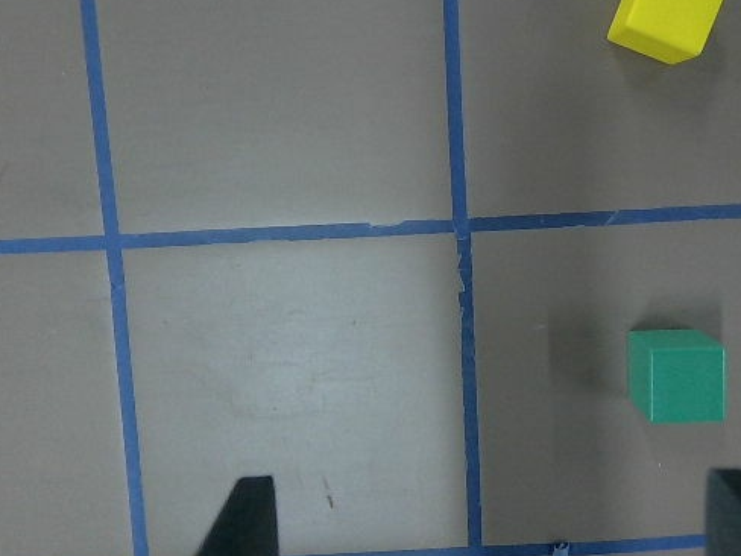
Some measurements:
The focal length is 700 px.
(1) Treated as a south-up map, would the green block seen at (x=677, y=368) lie to the south of the yellow cube seen at (x=671, y=3)?
Solution: no
(2) If this photo were rotated 180 degrees, which would then sit nearer the bottom edge, the green block seen at (x=677, y=368) or the yellow cube seen at (x=671, y=3)?
Solution: the yellow cube
